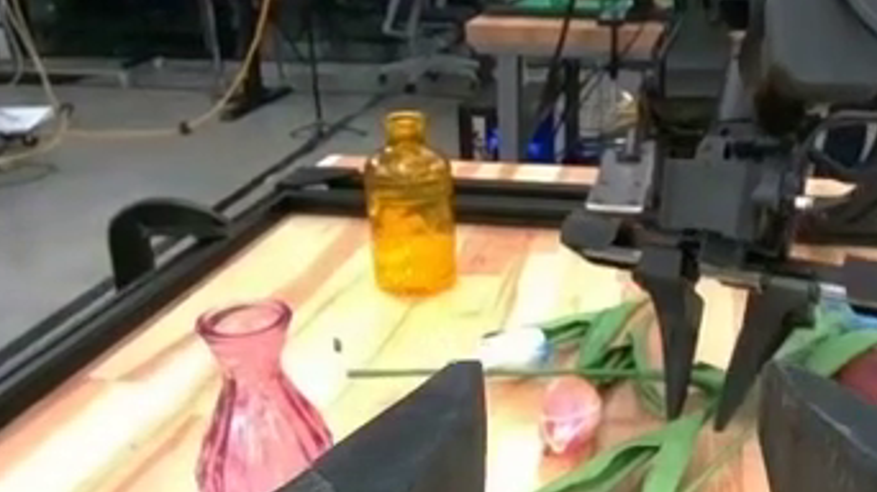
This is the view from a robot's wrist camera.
Q: Suppose this picture is shown in a mirrored, selfie-style preview. Does the leaf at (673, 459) appear on the right or left side of the pink vase?
A: left
Q: If things can only be pushed rightward in the camera's view, which of the pink vase or the leaf should be pushed to widen the gap between them?
A: the leaf
